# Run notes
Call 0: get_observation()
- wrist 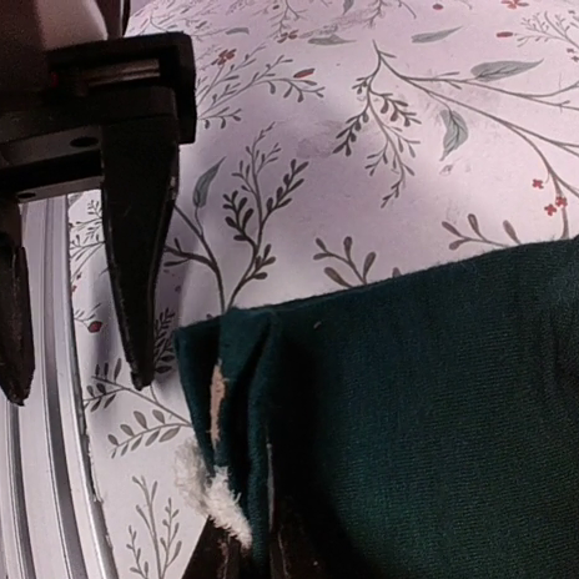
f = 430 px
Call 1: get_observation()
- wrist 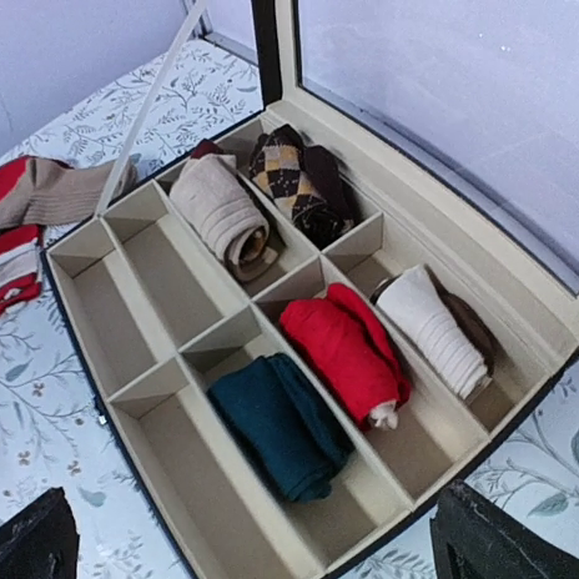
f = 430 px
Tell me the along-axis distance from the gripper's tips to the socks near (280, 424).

11.7 cm

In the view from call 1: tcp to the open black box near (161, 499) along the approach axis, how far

9.4 cm

